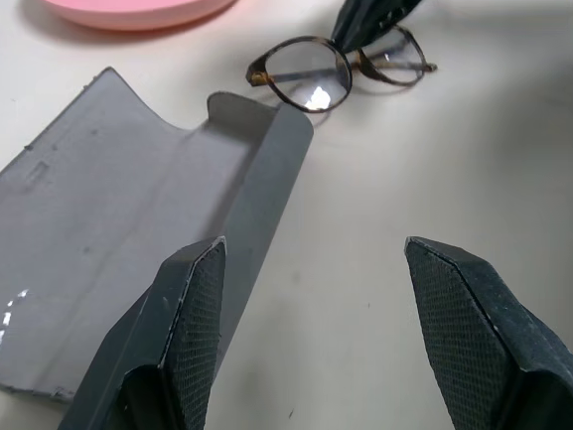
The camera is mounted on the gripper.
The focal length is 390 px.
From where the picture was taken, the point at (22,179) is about 0.186 metres away.
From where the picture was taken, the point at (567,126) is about 0.225 metres away.
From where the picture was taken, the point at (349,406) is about 0.133 metres away.
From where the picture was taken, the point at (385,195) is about 0.193 metres away.
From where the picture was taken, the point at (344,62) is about 0.226 metres away.
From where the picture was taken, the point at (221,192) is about 0.195 metres away.
